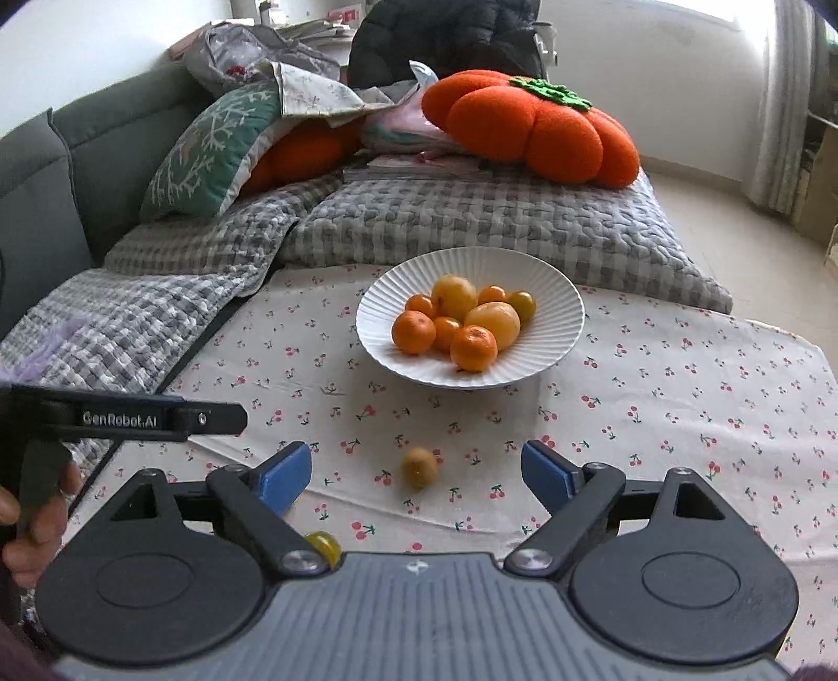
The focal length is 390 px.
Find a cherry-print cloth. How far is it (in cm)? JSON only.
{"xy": [659, 386], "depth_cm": 31.4}
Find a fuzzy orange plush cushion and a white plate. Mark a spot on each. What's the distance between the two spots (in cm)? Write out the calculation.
Fuzzy orange plush cushion: pixel (498, 117), depth ≈ 44.5 cm
White plate: pixel (548, 337), depth ≈ 32.9 cm
Difference across the image ≈ 30.4 cm
Depth difference = 44.5 − 32.9 = 11.6 cm
Straight-line distance = √(difference across the image² + depth difference²) = √(30.4² + 11.6²) = 32.5 cm
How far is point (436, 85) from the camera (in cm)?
51.6
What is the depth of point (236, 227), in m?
0.523
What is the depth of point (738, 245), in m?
1.188
